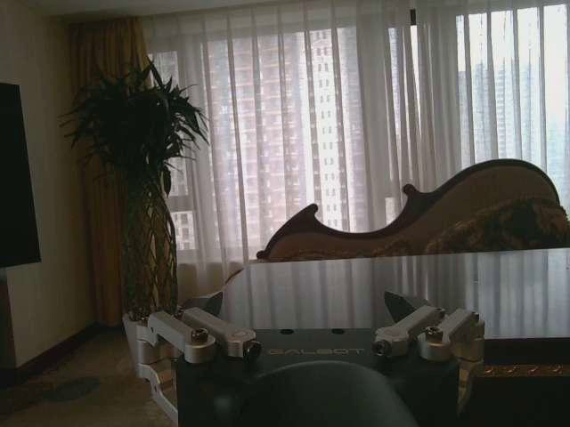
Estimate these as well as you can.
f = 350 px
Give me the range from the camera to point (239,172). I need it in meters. 2.636 m.
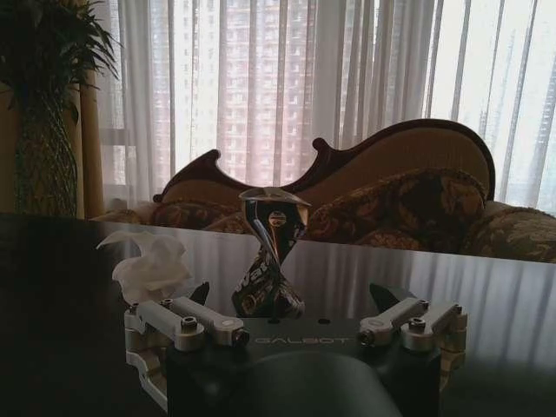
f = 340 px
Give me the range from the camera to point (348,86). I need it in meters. 2.160 m.
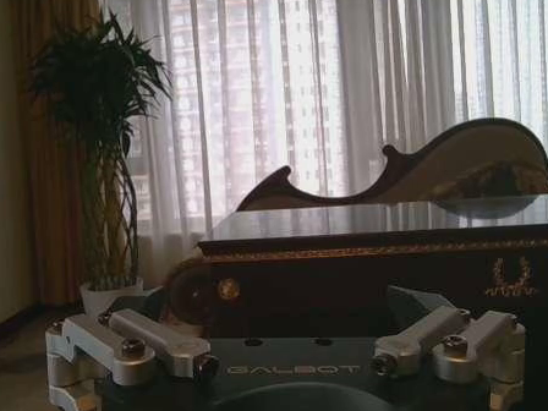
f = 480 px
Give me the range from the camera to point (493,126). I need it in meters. 2.512 m.
